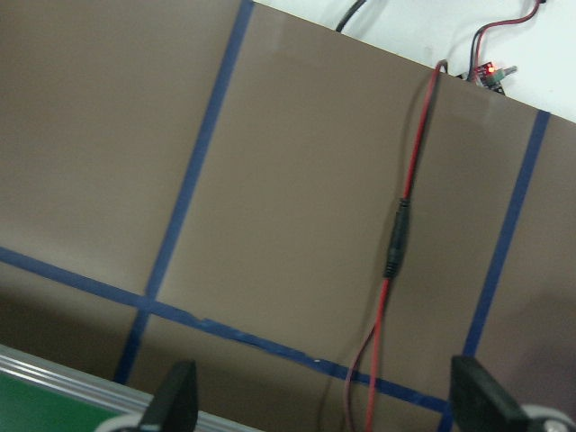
depth reading for pixel (514, 93)	36.9 centimetres.
depth reading for pixel (377, 123)	31.6 centimetres.
depth reading for pixel (241, 278)	30.9 centimetres.
depth reading for pixel (110, 67)	30.9 centimetres.
depth reading for pixel (433, 157)	31.7 centimetres.
